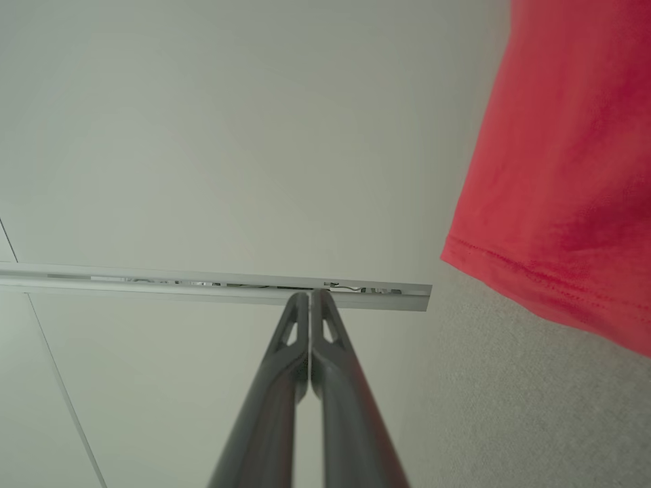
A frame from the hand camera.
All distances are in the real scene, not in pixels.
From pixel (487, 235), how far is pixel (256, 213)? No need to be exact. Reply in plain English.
Approximately 568 millimetres.
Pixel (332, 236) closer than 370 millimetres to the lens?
No.
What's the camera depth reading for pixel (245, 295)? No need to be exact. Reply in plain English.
Close to 778 millimetres.
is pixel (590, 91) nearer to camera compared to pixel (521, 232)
Yes.
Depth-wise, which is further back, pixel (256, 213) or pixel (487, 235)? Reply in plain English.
Pixel (256, 213) is more distant.
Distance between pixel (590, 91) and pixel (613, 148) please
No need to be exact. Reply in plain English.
Estimated: 29 millimetres.
